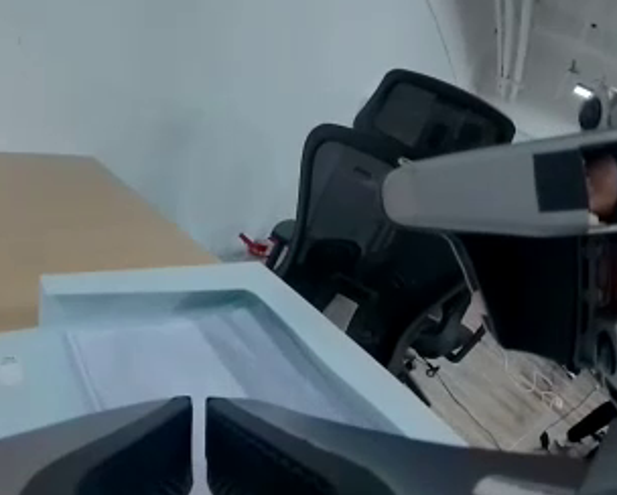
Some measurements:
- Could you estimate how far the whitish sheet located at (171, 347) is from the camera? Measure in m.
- About 0.253m
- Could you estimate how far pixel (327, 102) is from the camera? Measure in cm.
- About 147.8cm
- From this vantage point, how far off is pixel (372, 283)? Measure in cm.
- About 87.1cm
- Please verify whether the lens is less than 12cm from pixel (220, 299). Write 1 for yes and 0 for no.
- 0
